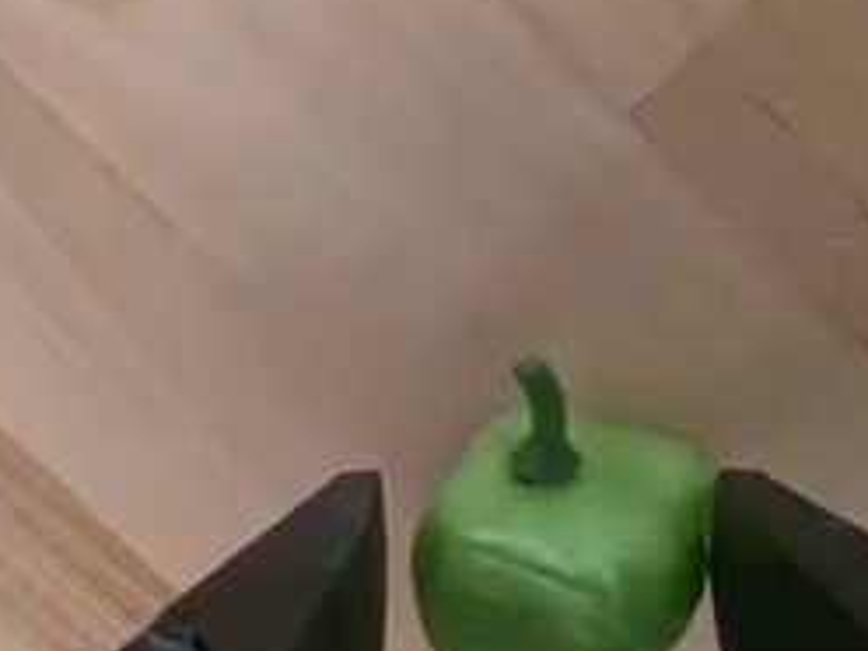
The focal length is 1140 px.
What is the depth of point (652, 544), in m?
0.10
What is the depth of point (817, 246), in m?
0.11
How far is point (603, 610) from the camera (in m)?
0.10
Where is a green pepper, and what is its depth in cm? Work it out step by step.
Pixel: (551, 582)
Edges: (442, 487), (681, 639)
Size in the image = √((681 − 442)² + (639 − 487)²) = 283 px
True size ≈ 2.6 cm
Distance from the camera = focal length × true size / size in the image = 1140 × 2.6 / 283 = 10.5 cm
